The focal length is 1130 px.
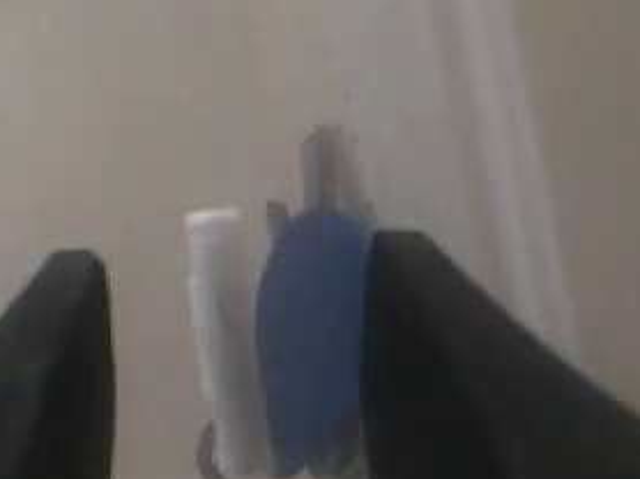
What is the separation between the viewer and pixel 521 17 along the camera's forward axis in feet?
0.557

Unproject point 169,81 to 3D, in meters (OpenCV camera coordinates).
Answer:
(-0.021, -0.022, 0.157)

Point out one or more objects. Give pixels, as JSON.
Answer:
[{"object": "keys", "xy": [309, 316]}]

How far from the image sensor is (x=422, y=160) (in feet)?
0.548

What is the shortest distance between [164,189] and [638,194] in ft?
0.232

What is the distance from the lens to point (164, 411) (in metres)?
0.155

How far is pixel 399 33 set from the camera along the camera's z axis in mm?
167

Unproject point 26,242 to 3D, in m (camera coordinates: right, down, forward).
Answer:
(-0.040, 0.001, 0.151)

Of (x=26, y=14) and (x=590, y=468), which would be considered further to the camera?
(x=26, y=14)

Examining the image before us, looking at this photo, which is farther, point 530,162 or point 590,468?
point 530,162

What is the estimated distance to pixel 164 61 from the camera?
0.157m

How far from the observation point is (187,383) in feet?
0.513

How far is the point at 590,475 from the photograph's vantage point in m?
0.076

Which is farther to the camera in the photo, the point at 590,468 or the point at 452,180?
the point at 452,180

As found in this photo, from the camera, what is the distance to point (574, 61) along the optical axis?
172 millimetres

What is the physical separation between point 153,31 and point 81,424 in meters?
0.064

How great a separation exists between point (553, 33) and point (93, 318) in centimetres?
8.5

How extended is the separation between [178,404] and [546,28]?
7.7 centimetres
